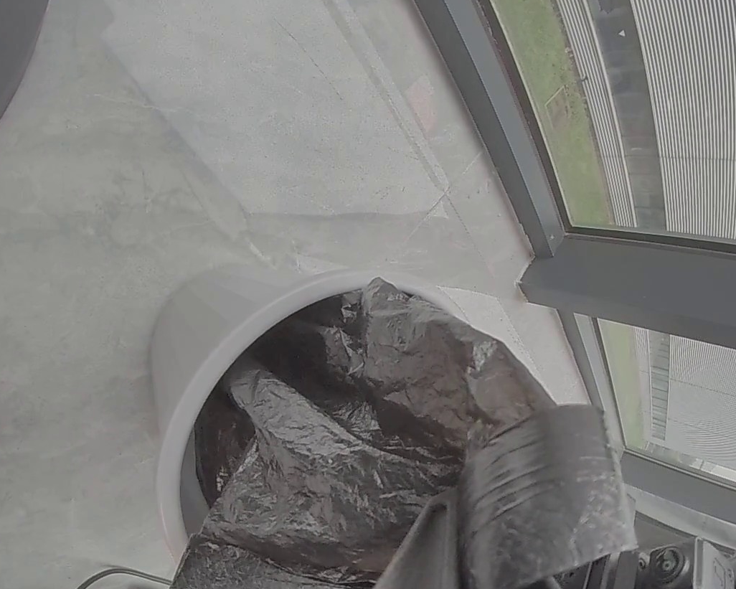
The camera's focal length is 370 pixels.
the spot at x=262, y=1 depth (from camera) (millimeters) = 333
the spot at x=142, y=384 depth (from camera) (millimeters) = 347
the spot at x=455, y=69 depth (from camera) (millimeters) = 485
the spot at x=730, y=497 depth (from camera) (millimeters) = 1072
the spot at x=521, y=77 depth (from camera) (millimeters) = 503
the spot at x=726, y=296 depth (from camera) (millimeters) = 405
